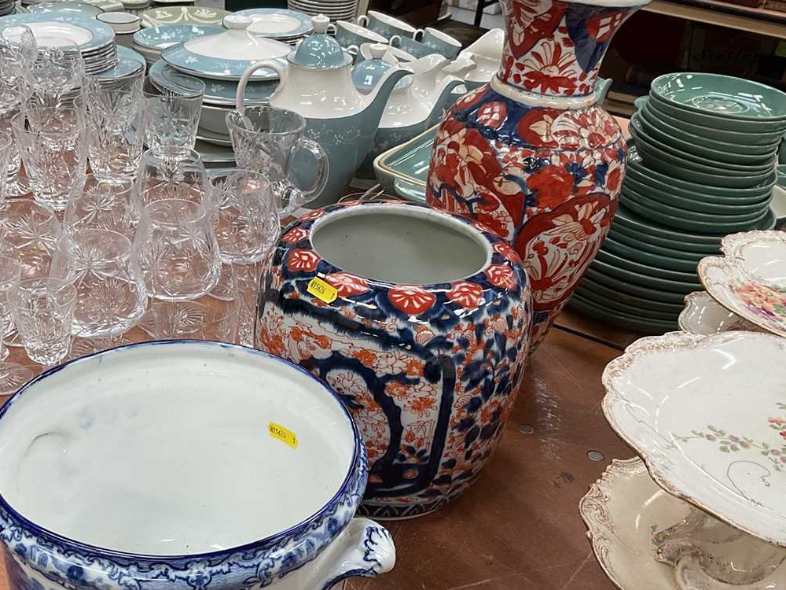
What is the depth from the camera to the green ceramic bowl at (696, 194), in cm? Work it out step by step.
Opposite edges: (622, 185), (768, 203)
Real size across the view ≈ 17.9 cm
Apparent size = √((768 - 622)² + (203 - 185)²) = 147 px
Focal length ≈ 950 px
Distance from the camera = focal length × real size / apparent size = 950 × 17.9 / 147 = 115.7 cm
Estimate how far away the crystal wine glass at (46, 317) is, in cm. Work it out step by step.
Opposite edges: (43, 278), (43, 366)
Real size across the view ≈ 8.6 cm
Apparent size = 366 - 278 = 88 px
Distance from the camera = focal length × real size / apparent size = 950 × 8.6 / 88 = 92.8 cm
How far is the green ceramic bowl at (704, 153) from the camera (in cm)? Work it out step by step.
Opposite edges: (629, 132), (777, 160)
Real size across the view ≈ 18.2 cm
Apparent size = √((777 - 629)² + (160 - 132)²) = 151 px
Distance from the camera = focal length × real size / apparent size = 950 × 18.2 / 151 = 114.5 cm
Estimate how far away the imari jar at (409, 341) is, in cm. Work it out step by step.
Opposite edges: (393, 200), (391, 520)
Real size across the view ≈ 26.4 cm
Apparent size = √((393 - 391)² + (520 - 200)²) = 320 px
Distance from the camera = focal length × real size / apparent size = 950 × 26.4 / 320 = 78.4 cm
